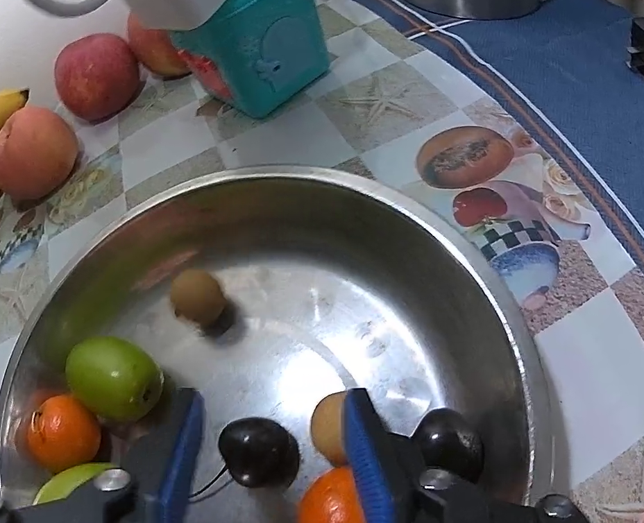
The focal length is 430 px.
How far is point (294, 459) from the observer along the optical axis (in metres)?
0.15

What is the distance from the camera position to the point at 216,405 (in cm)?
17.2

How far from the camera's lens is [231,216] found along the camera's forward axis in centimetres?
19.4

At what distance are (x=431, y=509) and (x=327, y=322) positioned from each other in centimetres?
11.1

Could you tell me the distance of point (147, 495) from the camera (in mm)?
67

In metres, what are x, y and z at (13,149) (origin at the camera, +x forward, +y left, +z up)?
(0.236, 0.214, 0.085)

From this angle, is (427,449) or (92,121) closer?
(427,449)

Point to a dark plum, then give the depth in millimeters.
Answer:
[258, 451], 141 millimeters

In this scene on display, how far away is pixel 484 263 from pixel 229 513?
0.14 m

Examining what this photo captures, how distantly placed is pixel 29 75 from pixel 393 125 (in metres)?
0.35

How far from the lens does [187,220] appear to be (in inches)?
7.70

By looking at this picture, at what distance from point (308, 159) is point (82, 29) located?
0.28 m

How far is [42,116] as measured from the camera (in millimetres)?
248

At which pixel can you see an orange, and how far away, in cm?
(334, 522), 11.3 cm

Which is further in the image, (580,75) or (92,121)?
(92,121)

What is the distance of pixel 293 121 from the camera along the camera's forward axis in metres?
0.25

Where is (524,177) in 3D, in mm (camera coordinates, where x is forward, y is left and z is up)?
(192, -101, 42)

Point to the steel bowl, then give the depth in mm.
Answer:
(508, 300), 134 mm

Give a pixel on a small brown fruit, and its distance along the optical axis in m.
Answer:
(199, 297), 0.180 m

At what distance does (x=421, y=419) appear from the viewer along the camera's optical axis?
0.14 m

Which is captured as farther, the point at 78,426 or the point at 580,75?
the point at 580,75
